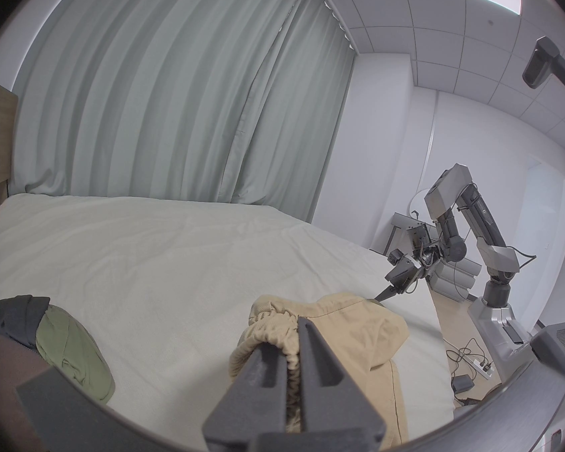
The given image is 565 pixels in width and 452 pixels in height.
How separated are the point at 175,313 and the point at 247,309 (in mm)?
139

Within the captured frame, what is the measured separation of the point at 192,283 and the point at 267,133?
135.8cm

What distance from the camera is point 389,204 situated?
2319mm

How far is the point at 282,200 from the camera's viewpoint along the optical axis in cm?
184.9

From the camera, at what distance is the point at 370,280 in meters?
0.610

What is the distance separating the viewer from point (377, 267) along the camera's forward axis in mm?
780

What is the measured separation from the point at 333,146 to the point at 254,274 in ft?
6.930

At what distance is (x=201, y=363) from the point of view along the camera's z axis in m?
0.191

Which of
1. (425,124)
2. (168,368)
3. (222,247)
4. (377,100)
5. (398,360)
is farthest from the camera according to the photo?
(425,124)

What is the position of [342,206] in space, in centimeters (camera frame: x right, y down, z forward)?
(74.3, -24.4, 208.2)

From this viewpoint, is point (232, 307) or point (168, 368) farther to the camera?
point (232, 307)

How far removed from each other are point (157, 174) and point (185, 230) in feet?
1.902

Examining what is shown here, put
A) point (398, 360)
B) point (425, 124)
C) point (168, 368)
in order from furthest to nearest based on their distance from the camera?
point (425, 124) → point (398, 360) → point (168, 368)

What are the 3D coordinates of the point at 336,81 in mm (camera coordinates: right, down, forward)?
(650, -1786, 1696)

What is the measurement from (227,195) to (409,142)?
8.735 ft

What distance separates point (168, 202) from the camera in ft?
2.967

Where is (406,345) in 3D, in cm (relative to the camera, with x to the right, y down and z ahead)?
(29.6, 28.6, 30.0)

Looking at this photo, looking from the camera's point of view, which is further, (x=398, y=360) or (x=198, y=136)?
(x=198, y=136)

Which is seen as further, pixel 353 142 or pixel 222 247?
pixel 353 142

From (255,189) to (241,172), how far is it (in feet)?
0.643

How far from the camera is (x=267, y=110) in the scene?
1266mm

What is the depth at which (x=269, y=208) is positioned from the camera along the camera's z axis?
1.559 metres

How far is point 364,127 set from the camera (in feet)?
6.068
